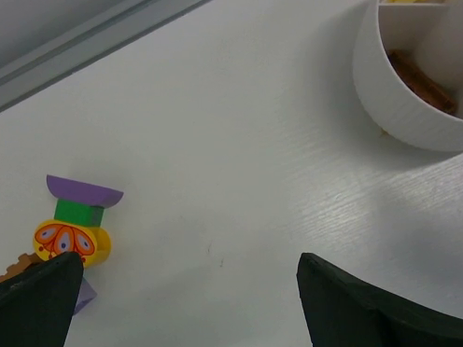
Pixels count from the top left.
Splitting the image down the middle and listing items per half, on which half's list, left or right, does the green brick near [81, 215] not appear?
right

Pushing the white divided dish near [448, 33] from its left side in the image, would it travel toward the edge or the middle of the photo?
the edge

